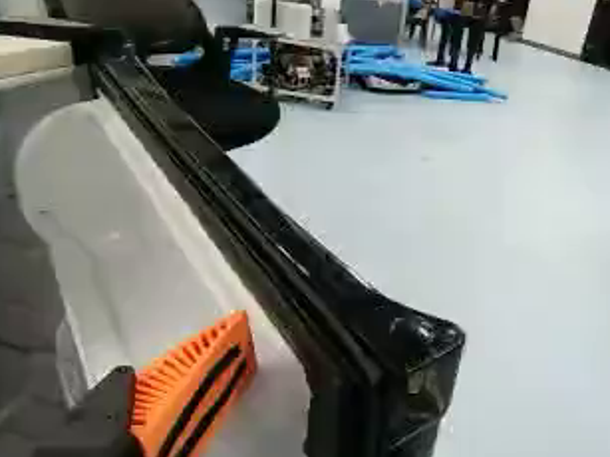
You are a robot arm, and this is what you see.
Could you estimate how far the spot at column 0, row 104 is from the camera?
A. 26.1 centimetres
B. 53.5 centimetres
B. 53.5 centimetres
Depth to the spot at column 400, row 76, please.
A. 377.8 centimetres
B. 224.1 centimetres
A. 377.8 centimetres
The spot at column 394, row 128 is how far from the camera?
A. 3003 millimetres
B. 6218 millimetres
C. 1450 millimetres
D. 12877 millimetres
A. 3003 millimetres
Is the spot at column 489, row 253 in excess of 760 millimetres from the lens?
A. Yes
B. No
A. Yes
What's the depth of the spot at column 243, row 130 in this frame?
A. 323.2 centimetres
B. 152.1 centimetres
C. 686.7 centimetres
B. 152.1 centimetres
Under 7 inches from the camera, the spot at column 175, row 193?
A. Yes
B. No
B. No
